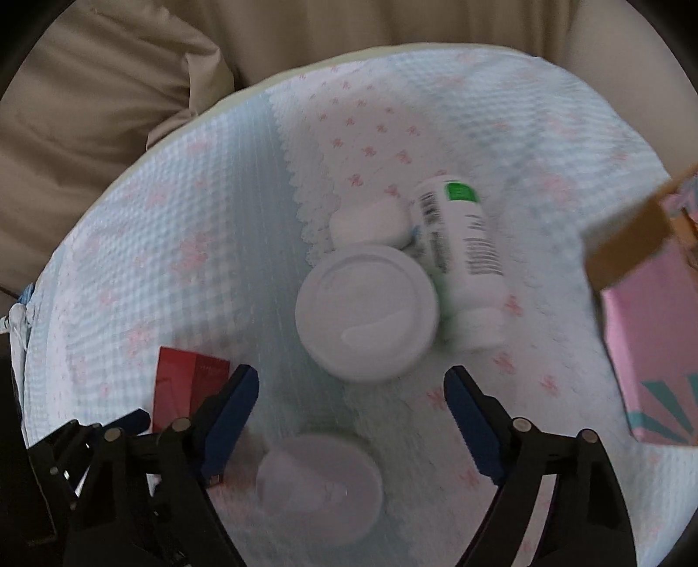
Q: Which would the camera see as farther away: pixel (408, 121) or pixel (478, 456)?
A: pixel (408, 121)
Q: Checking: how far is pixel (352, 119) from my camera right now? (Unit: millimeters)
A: 249
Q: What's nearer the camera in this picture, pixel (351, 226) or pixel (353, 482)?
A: pixel (353, 482)
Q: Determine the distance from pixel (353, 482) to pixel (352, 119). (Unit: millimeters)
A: 318
